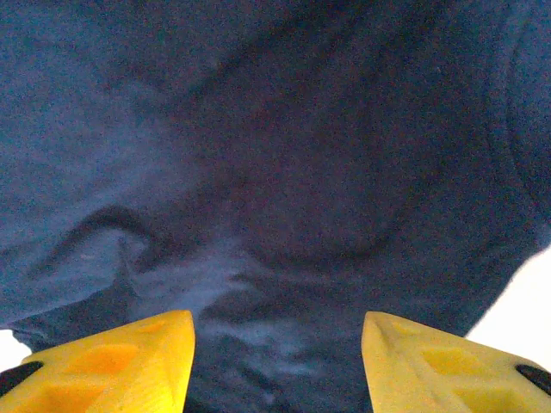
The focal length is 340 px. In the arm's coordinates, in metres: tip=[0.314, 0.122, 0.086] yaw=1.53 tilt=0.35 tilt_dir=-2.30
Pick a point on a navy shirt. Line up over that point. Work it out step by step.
Navy shirt: at (281, 169)
Going straight down, the gripper lands at: (318, 244)
Error right in the picture: about -0.018 m
Error up in the picture: about 0.034 m
Picture right, in the arm's axes = (cos(yaw), sin(yaw)) = (cos(1.53), sin(1.53)) = (0.041, 0.999)
Picture up, in the arm's axes = (-sin(yaw), cos(yaw)) = (-0.999, 0.041)
Move = error right * picture right + error up * picture up = -0.018 * (0.041, 0.999) + 0.034 * (-0.999, 0.041) = (-0.035, -0.017) m
New position = tip + move = (0.314, 0.122) + (-0.035, -0.017) = (0.279, 0.105) m
Length of the move = sqrt((-0.035)^2 + (-0.017)^2) = 0.039 m
Lined up before moving (within 0.02 m)? 0.039 >= 0.02, so no
